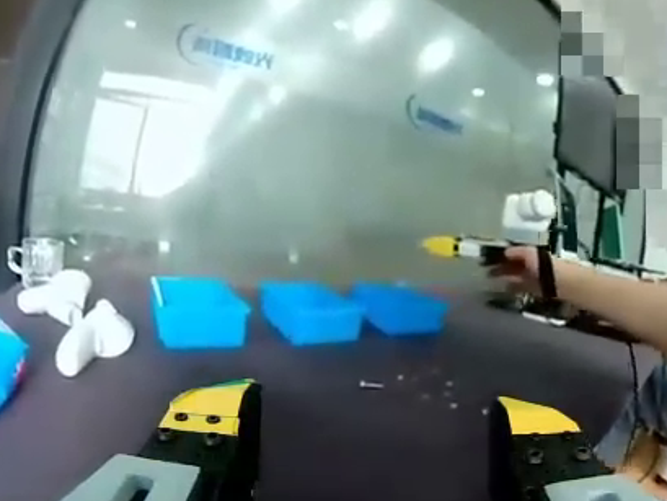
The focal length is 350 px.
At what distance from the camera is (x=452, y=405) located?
1.083ft

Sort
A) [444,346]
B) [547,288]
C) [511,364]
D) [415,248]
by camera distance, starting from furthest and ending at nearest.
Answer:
[415,248], [444,346], [511,364], [547,288]

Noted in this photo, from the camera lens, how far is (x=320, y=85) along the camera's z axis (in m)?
0.786

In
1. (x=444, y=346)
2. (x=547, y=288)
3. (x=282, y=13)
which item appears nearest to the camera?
(x=547, y=288)

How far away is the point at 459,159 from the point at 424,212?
229 millimetres

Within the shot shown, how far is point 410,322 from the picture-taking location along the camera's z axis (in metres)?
0.563

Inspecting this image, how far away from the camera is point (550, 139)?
1309 mm

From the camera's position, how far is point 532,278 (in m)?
0.417

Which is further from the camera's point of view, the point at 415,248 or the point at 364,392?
the point at 415,248

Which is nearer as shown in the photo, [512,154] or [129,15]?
[129,15]

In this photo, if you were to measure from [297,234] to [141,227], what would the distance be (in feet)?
1.217

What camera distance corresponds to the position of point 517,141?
1.183 meters

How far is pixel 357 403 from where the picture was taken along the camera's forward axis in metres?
0.327

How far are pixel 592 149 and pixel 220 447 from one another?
116.6 centimetres

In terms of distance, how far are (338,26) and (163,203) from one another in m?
0.614

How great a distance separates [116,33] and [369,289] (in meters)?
0.804

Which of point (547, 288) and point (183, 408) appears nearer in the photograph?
point (183, 408)

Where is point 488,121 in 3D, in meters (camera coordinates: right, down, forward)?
(0.546, -0.467, 1.088)

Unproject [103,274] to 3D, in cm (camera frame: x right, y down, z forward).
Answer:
(-49.7, 5.3, 62.0)

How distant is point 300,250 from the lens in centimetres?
84.1

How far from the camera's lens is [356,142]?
86.3cm

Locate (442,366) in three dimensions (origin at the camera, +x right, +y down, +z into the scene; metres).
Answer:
(0.148, 0.161, 0.441)

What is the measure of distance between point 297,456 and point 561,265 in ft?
1.280
